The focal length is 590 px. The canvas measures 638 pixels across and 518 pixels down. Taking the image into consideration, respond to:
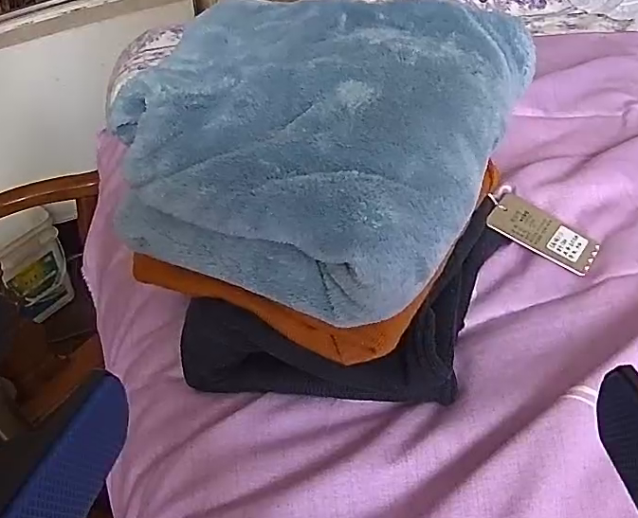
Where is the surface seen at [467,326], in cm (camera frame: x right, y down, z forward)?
(9.5, 4.4, 36.7)

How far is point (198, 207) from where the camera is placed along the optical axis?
0.26m

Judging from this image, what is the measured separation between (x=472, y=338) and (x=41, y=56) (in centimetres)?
150.4

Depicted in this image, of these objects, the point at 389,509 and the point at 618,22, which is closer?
the point at 389,509

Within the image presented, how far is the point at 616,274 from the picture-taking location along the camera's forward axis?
37.6 cm

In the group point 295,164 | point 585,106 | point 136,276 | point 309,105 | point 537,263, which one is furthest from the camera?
point 585,106

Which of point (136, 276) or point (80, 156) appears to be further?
point (80, 156)

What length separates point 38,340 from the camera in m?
0.84

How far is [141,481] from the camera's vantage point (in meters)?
0.30

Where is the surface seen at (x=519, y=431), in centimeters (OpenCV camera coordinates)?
(10.1, 9.0, 27.7)

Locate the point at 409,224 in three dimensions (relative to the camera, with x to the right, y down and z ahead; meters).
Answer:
(0.038, -0.014, 0.243)

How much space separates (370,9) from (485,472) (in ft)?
0.94

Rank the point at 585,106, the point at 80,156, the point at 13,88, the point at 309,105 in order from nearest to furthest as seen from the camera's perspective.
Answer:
the point at 309,105 < the point at 585,106 < the point at 13,88 < the point at 80,156

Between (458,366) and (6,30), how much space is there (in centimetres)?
157.2

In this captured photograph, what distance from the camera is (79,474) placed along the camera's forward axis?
0.299 feet

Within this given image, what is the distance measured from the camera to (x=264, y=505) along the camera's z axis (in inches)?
10.63

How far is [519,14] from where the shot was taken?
0.86 m

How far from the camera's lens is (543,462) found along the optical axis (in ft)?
0.85

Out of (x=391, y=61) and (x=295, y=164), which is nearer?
(x=295, y=164)

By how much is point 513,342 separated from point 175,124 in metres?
0.23

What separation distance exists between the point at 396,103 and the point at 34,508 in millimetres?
247

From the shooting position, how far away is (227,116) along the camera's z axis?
0.924 feet

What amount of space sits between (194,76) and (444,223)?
15.5 cm
